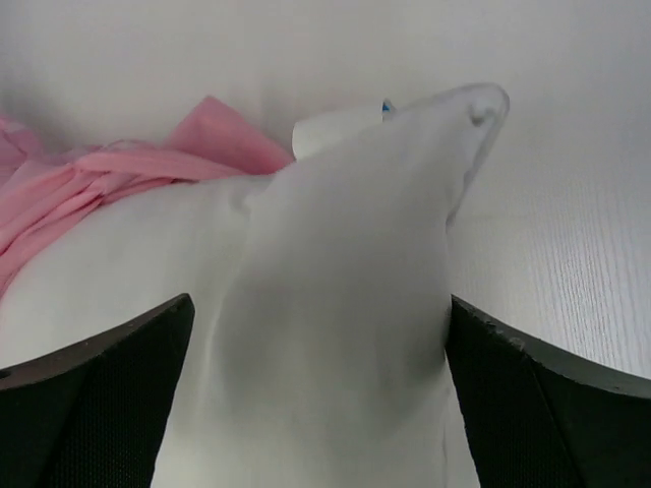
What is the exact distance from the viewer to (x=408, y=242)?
0.145 m

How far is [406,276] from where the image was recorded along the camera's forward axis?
143 mm

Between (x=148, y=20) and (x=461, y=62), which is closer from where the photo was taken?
(x=461, y=62)

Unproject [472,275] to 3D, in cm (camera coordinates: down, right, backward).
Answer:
(2.2, 11.5, -31.0)

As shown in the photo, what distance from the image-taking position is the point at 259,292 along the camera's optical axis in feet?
0.508

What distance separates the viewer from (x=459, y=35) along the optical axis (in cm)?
31.1

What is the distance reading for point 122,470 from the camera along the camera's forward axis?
0.318 feet

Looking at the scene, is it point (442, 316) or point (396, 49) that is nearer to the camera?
point (442, 316)

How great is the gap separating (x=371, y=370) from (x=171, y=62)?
0.409 metres

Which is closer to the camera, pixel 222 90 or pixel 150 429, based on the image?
pixel 150 429

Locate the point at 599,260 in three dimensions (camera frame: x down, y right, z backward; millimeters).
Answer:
(9, 194, -279)

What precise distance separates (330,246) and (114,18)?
464 mm

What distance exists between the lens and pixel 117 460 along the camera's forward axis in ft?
0.309

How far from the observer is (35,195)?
23.0cm

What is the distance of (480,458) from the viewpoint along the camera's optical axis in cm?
11.2

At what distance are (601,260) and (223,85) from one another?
361 millimetres

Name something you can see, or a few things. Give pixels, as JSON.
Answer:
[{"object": "small tag", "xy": [331, 126]}]

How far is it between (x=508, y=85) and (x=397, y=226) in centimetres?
22.0
